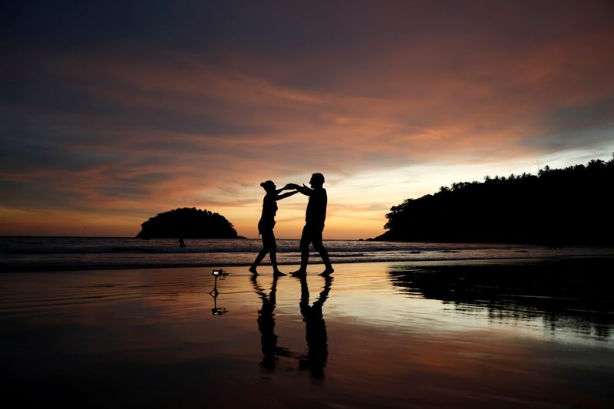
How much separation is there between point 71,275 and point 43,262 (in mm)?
4969

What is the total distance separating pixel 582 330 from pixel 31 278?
36.0ft

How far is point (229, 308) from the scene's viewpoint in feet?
19.4

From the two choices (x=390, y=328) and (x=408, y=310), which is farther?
(x=408, y=310)

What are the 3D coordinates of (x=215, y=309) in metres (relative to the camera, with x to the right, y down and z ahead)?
(-1.28, 1.47, 5.76)

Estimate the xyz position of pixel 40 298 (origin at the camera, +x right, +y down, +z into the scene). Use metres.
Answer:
(-4.29, 1.52, 6.65)

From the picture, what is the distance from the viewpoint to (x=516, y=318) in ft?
17.2

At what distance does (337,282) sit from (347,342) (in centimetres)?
585

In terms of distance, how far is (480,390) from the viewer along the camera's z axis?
2.61m

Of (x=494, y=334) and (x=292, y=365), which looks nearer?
(x=292, y=365)

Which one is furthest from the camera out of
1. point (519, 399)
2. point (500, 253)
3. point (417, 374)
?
point (500, 253)

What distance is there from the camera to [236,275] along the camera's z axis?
1138 centimetres

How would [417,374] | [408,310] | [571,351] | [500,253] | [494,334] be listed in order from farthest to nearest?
[500,253] → [408,310] → [494,334] → [571,351] → [417,374]

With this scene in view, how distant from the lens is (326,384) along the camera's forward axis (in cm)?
269

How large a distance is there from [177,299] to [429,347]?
4.42m

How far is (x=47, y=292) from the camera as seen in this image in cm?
738

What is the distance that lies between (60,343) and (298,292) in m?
4.42

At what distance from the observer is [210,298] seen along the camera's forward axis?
6824 mm

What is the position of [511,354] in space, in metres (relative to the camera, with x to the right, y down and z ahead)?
(1.73, 1.27, 3.49)

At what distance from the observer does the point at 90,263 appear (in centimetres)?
1452

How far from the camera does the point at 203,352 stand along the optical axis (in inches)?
137

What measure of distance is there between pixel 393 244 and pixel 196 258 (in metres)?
51.8

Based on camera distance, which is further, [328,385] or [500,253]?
[500,253]
